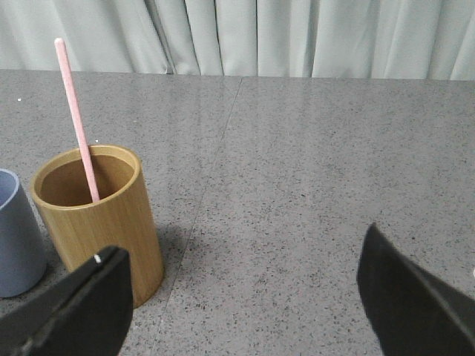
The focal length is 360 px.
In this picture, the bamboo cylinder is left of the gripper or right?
left
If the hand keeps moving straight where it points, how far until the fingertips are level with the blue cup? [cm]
18.2
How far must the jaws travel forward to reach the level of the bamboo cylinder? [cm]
13.3
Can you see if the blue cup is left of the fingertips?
yep
